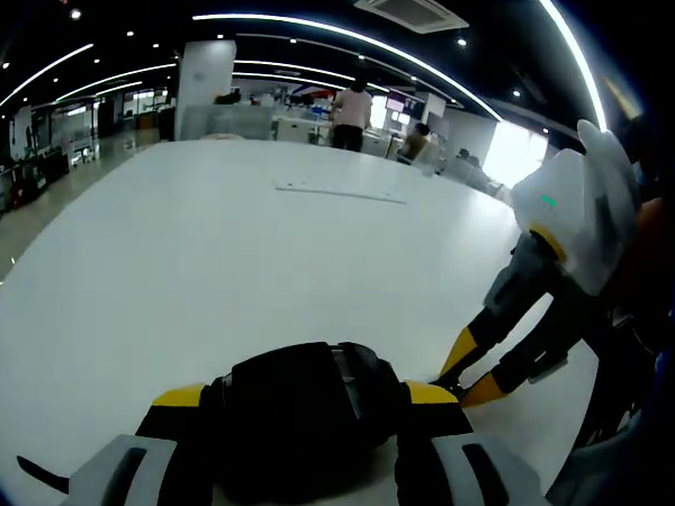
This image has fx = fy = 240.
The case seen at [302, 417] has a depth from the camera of 0.055 metres.
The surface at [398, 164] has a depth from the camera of 1.084 metres.
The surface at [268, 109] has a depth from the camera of 0.960 metres.
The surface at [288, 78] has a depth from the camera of 4.869 metres.
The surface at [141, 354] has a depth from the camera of 0.118 metres.
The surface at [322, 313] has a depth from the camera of 0.204 metres.
